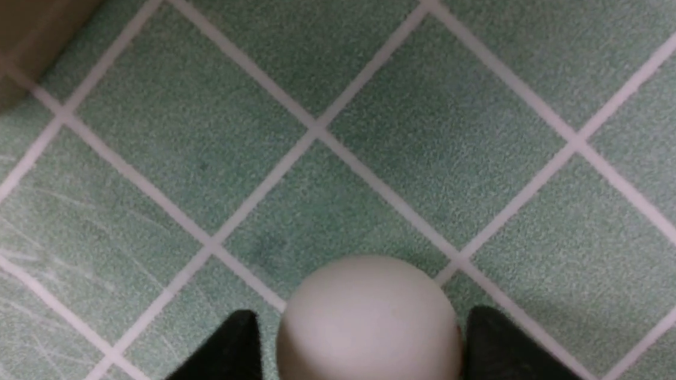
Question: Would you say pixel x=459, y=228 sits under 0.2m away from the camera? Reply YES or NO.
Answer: YES

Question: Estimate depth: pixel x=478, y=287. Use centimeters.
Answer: 13.5cm

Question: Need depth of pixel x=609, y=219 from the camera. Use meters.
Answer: 0.131m

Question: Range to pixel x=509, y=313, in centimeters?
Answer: 13.5cm

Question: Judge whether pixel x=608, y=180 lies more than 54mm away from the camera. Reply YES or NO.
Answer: YES

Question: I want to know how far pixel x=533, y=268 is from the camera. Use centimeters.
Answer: 13.4cm

